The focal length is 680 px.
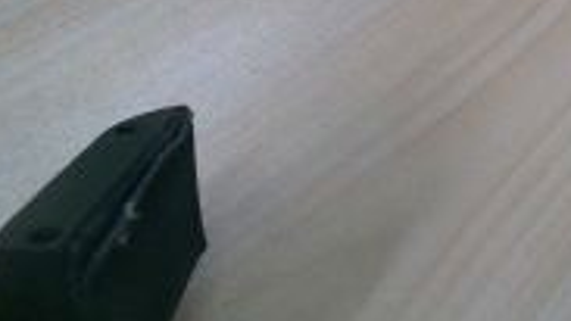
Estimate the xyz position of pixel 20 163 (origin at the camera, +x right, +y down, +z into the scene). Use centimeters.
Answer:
(-4.5, 0.0, 12.3)

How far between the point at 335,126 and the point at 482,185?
34mm

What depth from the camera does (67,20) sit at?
0.132m

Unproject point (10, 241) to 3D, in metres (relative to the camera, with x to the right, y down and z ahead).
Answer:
(-0.026, 0.007, 0.069)

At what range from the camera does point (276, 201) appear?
0.131 m

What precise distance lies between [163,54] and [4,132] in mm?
31

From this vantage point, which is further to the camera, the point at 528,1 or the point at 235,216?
the point at 528,1

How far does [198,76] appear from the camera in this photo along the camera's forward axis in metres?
0.135

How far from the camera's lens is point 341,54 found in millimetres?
143

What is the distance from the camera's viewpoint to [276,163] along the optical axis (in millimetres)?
133

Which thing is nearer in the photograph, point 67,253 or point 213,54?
point 67,253

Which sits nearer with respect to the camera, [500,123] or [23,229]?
[23,229]

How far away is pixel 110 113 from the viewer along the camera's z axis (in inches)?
5.08

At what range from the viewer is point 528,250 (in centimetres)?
14.0

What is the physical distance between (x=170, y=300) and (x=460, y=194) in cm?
7.1

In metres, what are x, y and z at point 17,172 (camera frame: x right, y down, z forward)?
(-0.045, 0.002, 0.123)

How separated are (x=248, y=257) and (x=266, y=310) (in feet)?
0.033

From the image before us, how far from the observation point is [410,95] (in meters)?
0.144

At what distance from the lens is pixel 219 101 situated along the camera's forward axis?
13.4 cm

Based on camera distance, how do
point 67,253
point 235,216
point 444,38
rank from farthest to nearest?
1. point 444,38
2. point 235,216
3. point 67,253

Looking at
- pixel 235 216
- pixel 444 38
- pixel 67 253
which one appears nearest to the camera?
pixel 67 253
